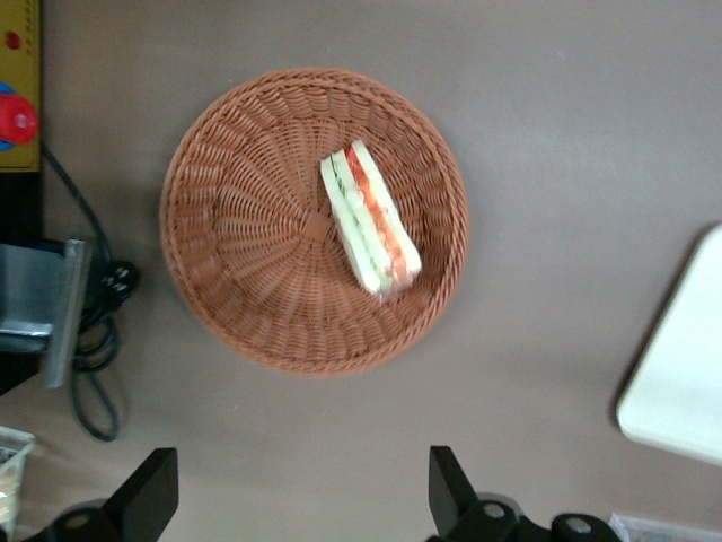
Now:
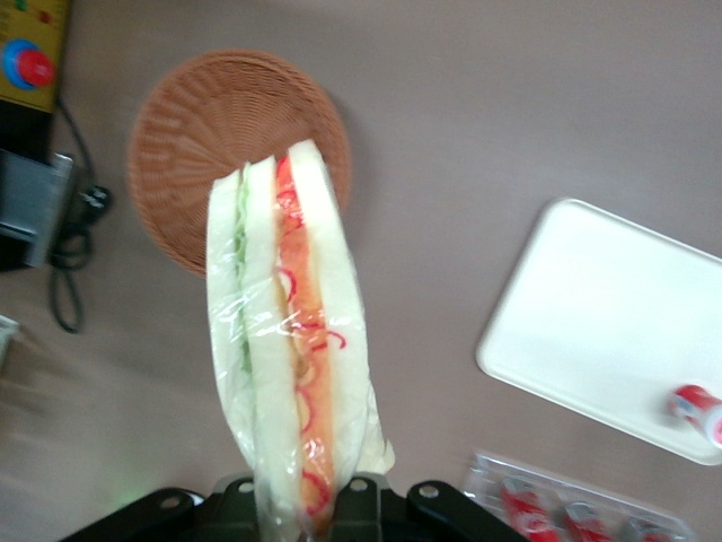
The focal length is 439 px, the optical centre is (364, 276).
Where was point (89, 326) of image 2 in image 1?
[128, 430]
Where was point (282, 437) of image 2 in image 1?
moved
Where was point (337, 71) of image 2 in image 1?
[429, 81]
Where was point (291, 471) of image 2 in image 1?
moved
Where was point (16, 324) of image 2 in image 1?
[33, 437]
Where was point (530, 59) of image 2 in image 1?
[689, 43]
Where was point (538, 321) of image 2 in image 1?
[689, 369]
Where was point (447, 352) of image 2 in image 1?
[577, 414]
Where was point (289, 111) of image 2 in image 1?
[370, 141]
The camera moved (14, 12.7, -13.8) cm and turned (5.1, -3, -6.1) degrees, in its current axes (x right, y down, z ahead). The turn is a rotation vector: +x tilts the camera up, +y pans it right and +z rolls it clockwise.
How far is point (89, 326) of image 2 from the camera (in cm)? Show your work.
Same point in image 1: (128, 430)
Lens distortion: small
Corrected for the turn = (128, 430) rotated by (-5.1, 3, 6.1) degrees = (133, 445)
Parallax in y = 445 - 326 = 119 px
Pixels from centre = 445 - 276 = 169 px
Depth = (focal length × move down - pixels from centre × move ahead) / parallax = (439 × 12.7 - 169 × (-13.8)) / 119 = (5575.3 - (-2332.2)) / 119 = 7907.5 / 119 = 66.4 cm
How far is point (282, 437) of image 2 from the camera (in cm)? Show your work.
Same point in image 1: it moved, so can't triangulate
Depth ≈ 11.6 cm
